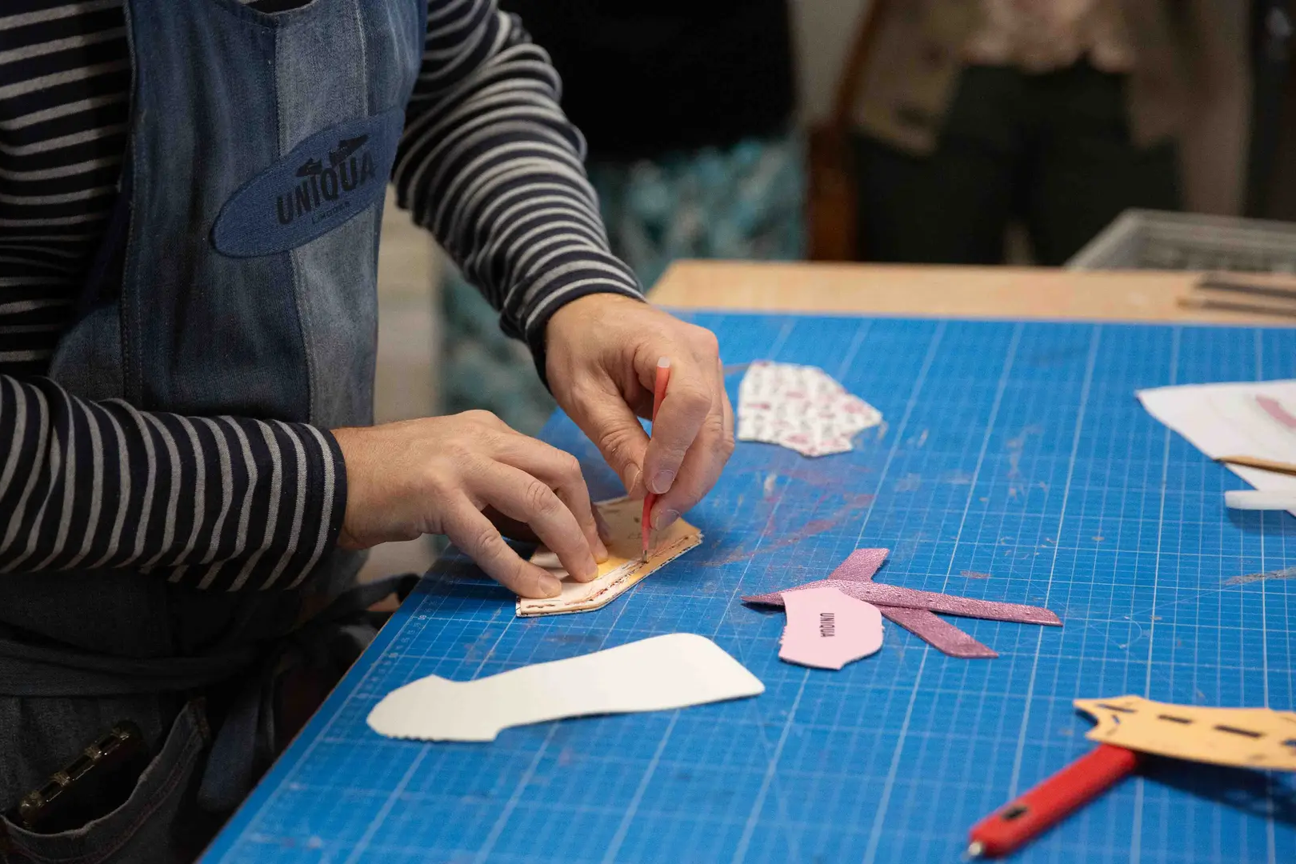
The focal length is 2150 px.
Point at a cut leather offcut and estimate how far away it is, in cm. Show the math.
Position in the image: (568, 689)
Edges: (369, 720), (740, 665)
Apparent span = √((740 − 369)² + (720 − 665)²) = 375 px
Actual span ≈ 17.4 cm
Distance = focal length × actual span / apparent span = 2150 × 17.4 / 375 = 99.8 cm
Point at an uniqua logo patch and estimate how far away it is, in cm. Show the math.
Position in the image: (310, 188)
Edges: (218, 250), (402, 122)
Apparent span = √((402 − 218)² + (250 − 122)²) = 224 px
Actual span ≈ 11.1 cm
Distance = focal length × actual span / apparent span = 2150 × 11.1 / 224 = 106.5 cm
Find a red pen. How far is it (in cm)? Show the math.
Position in the image: (654, 408)
Edges: (642, 563), (663, 357)
Apparent span = √((663 − 642)² + (563 − 357)²) = 207 px
Actual span ≈ 10.9 cm
Distance = focal length × actual span / apparent span = 2150 × 10.9 / 207 = 113.2 cm
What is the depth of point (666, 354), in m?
1.154
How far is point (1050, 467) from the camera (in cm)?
122.1
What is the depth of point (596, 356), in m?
1.188
